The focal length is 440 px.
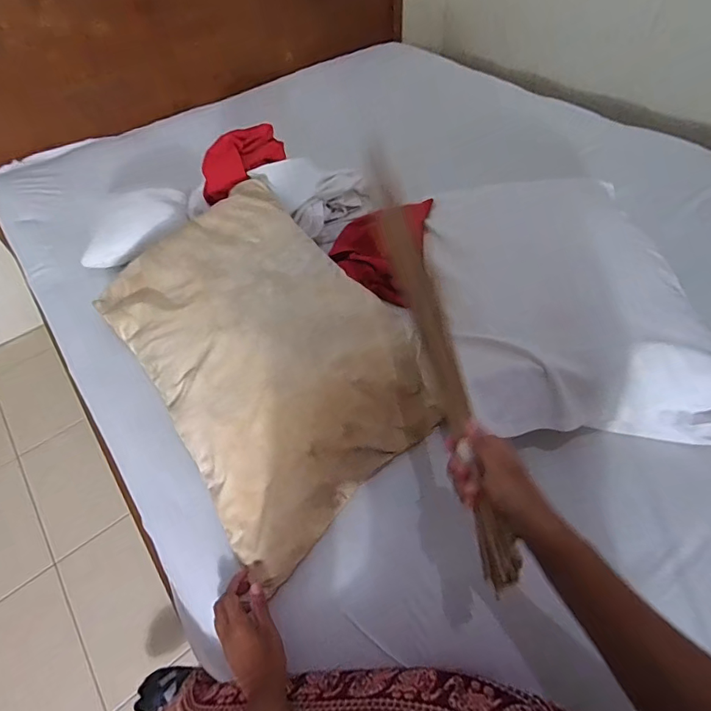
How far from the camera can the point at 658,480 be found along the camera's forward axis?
2.033ft

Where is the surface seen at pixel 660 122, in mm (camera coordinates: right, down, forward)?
(1187, -905, 1721)

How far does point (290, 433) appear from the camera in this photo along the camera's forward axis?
59.2 centimetres

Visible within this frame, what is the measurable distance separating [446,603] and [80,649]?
101.7cm

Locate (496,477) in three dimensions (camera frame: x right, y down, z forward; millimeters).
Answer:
(131, 113, 409)

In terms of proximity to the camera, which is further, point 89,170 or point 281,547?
point 89,170

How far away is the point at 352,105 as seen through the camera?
1.31 metres

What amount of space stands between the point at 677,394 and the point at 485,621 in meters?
0.40

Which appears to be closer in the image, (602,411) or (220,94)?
(602,411)

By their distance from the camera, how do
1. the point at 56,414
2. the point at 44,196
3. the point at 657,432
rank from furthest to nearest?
the point at 56,414 > the point at 44,196 > the point at 657,432

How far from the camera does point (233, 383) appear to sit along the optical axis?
0.62m

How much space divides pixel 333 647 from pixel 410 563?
0.448 ft

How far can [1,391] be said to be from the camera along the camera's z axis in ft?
5.11

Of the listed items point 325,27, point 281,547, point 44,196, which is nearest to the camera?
point 281,547

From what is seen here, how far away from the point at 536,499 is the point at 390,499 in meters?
0.27

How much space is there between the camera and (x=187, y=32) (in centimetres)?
142.9

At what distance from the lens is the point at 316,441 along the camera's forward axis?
59.4cm

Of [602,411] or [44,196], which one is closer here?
[602,411]

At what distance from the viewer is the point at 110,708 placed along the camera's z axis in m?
1.00

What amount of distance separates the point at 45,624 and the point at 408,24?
290.3 centimetres

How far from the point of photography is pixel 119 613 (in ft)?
3.81

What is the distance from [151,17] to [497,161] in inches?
44.92

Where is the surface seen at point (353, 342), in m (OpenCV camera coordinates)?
(-0.002, -0.019, 0.661)
